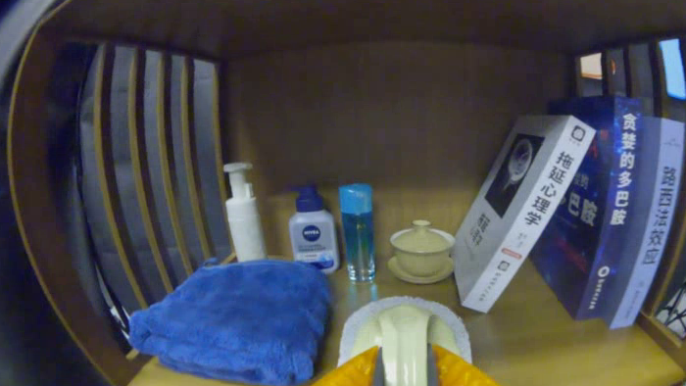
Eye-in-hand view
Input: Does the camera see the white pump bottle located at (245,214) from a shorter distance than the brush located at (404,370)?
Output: no
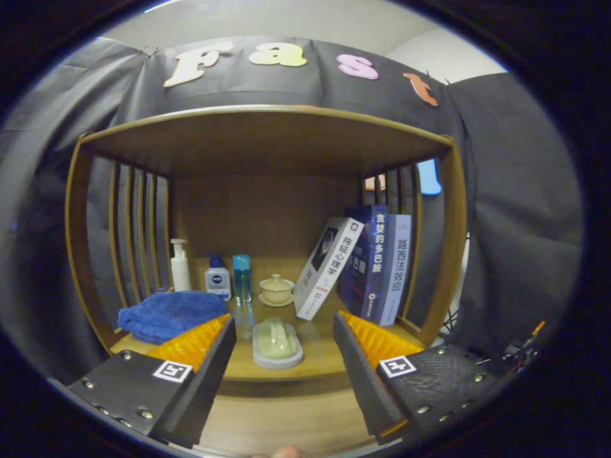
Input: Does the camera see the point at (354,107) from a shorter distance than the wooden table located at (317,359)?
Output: no
